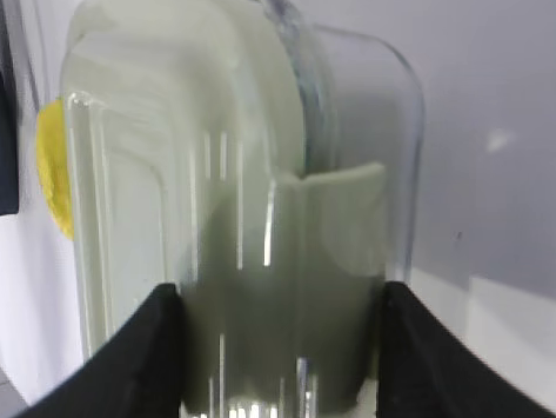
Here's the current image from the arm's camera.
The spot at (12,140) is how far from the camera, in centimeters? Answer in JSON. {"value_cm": 41.7}
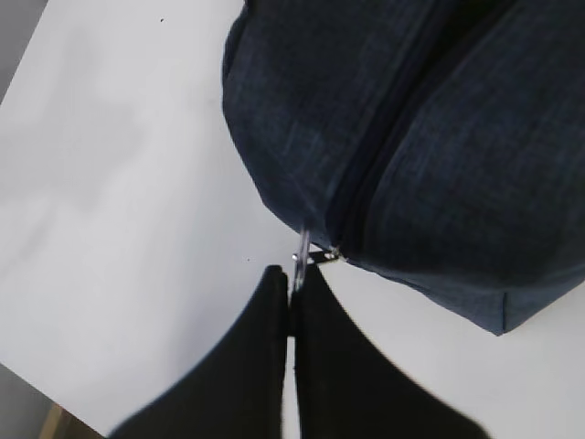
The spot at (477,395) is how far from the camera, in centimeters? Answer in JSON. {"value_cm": 25.2}
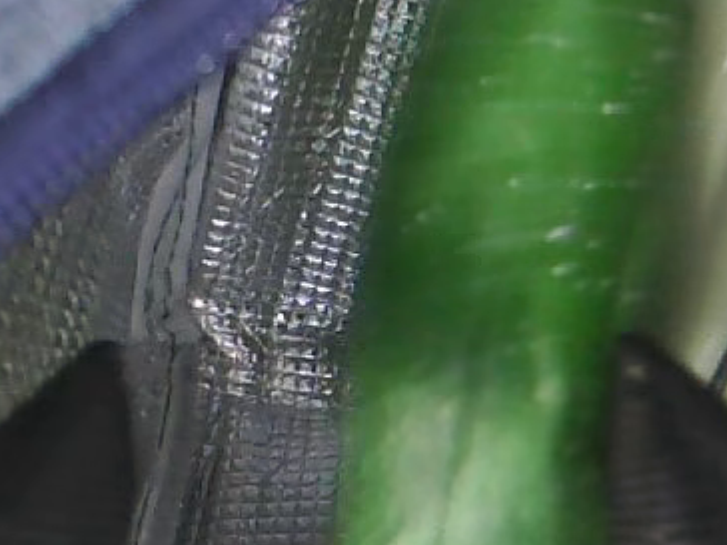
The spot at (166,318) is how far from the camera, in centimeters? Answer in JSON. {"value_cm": 26.7}
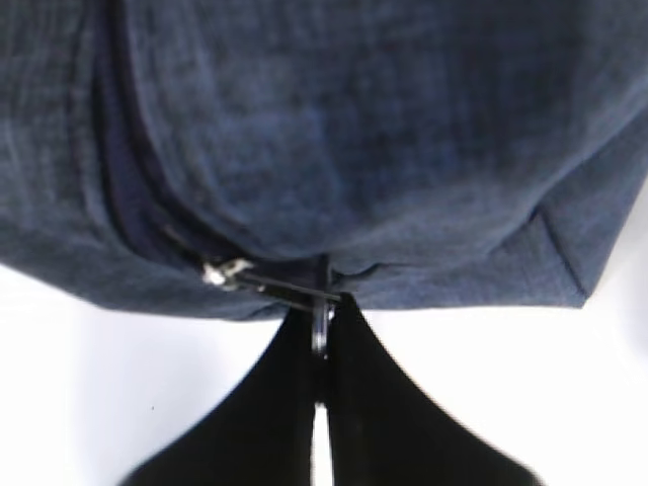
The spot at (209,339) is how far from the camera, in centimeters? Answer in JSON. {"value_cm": 26.3}
